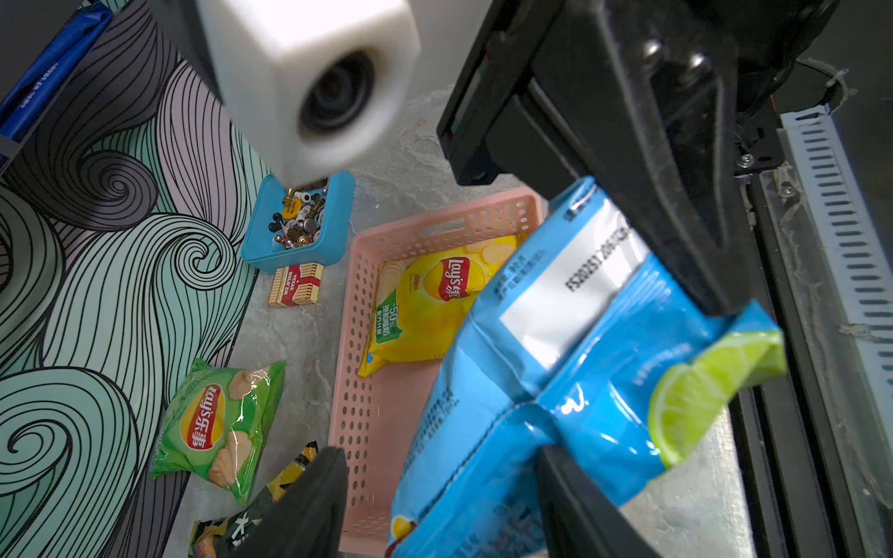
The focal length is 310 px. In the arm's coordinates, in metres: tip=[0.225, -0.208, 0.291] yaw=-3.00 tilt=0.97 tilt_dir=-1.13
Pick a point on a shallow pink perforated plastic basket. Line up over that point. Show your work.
Shallow pink perforated plastic basket: pixel (379, 403)
Where the gripper would land: (441, 461)
Gap right in the picture ≈ -0.206 m
Gap up in the picture ≈ 0.047 m
Picture right, in the arm's axes = (cos(yaw), sin(yaw)) = (cos(-3.00), sin(-3.00)) = (-0.990, -0.141)
Picture up, in the arm's axes = (-sin(yaw), cos(yaw)) = (0.141, -0.990)
Move = gap right · picture right + gap up · picture up = -0.206 · (-0.990, -0.141) + 0.047 · (0.141, -0.990) = (0.211, -0.017) m
Goal = tip + move = (0.225, -0.208) + (0.211, -0.017) = (0.436, -0.225) m
Distance to move = √(0.211² + (-0.017)²) = 0.212 m
Lined up to begin with (within 0.02 m)? 0.212 ≥ 0.02, so no
